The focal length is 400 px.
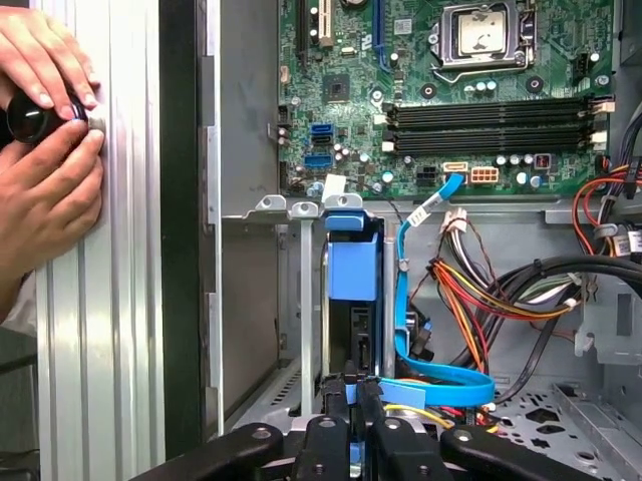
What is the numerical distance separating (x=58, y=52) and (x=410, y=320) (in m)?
0.384

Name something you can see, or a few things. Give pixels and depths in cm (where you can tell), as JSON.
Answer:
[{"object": "disk", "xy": [354, 300], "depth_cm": 18.5}, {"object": "light-blue data cable", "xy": [431, 375]}]

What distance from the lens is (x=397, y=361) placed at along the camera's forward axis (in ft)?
0.782

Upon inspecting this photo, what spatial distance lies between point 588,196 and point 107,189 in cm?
41.2

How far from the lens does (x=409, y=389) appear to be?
164mm

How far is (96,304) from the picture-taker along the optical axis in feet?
1.302

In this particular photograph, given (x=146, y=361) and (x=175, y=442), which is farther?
(x=146, y=361)

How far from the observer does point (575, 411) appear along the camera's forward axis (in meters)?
0.257

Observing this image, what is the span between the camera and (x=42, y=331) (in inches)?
16.17

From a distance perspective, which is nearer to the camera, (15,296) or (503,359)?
(503,359)

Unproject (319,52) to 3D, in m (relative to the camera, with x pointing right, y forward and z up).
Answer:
(-0.001, 0.324, 0.158)

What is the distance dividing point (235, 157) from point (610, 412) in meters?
0.311

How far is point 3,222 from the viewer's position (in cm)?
35.1

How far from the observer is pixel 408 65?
1.017ft

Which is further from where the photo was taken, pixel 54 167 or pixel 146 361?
pixel 146 361

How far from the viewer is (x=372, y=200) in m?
0.327

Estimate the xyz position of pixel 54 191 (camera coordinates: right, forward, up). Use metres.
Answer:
(-0.240, 0.353, 0.048)

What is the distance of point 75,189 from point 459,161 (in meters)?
0.340
